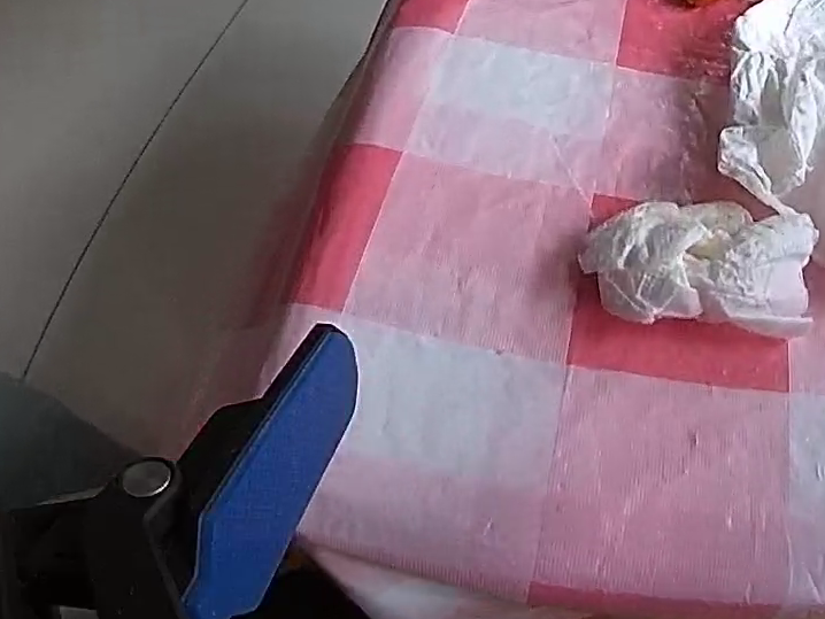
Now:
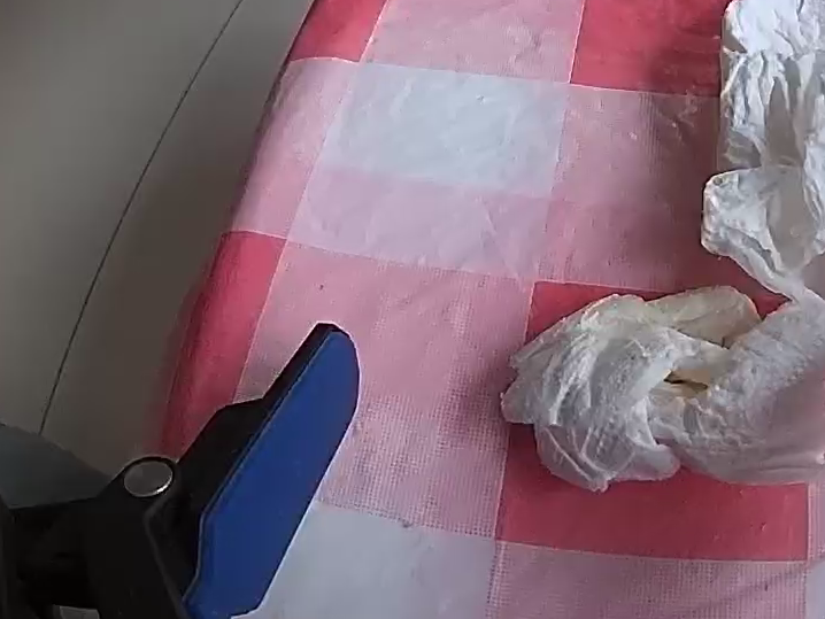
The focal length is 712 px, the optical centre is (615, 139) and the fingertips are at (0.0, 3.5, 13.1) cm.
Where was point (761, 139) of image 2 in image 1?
[758, 109]
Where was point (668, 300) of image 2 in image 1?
[691, 207]
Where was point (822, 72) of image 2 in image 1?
[801, 68]
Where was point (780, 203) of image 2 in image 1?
[771, 150]
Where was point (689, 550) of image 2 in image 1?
[706, 378]
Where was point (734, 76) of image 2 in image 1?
[741, 65]
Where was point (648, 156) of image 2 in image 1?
[673, 119]
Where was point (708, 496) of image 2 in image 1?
[720, 338]
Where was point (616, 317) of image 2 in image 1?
[658, 212]
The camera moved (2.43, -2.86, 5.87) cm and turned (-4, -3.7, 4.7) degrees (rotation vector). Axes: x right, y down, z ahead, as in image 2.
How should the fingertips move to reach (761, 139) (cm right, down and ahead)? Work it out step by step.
In image 1: (758, 109)
Lens distortion: small
Without the rotation = (758, 109) rotated by (4, 3.7, -4.7) degrees = (802, 44)
Shift in y = 44 − 139 = -95 px
Pixels from centre = 44 − 139 = -95 px
Depth = (focal length × move down − pixels from centre × move ahead) ÷ shift = (712 × (-2.86) − (-95) × 5.87) ÷ (-95) = (-2036.32 − (-557.65)) ÷ (-95) = -1478.67 ÷ (-95) = 15.6 cm
Right of the camera = (x − centre x) × depth ÷ focal length = (761 − 615) × 15.6 ÷ 712 = 3.2 cm
Down from the camera = (y − centre y) × depth ÷ focal length = (139 − 139) × 15.6 ÷ 712 = 0.0 cm
From the fingertips = (right, down, depth) − fingertips = (3.2, 0.0, 15.6) − (0.0, 3.5, 13.1) = (3.2, -3.5, 2.5) cm
Between the fingers? no
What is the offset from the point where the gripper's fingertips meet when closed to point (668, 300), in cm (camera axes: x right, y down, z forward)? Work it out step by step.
In image 1: (691, 207)
Lens distortion: small
Without the rotation = (691, 207) rotated by (4, 3.7, -4.7) degrees = (741, 149)
Shift in y = 149 − 300 = -151 px
Pixels from centre = 149 − 139 = 10 px
Depth = (focal length × move down − pixels from centre × move ahead) ÷ shift = (712 × (-2.86) − 10 × 5.87) ÷ (-151) = (-2036.32 − 58.7) ÷ (-151) = -2095.02 ÷ (-151) = 13.9 cm
Right of the camera = (x − centre x) × depth ÷ focal length = (668 − 615) × 13.9 ÷ 712 = 1.0 cm
Down from the camera = (y − centre y) × depth ÷ focal length = (300 − 139) × 13.9 ÷ 712 = 3.1 cm
From the fingertips = (right, down, depth) − fingertips = (1.0, 3.1, 13.9) − (0.0, 3.5, 13.1) = (1.0, -0.4, 0.8) cm
Between the fingers? maybe
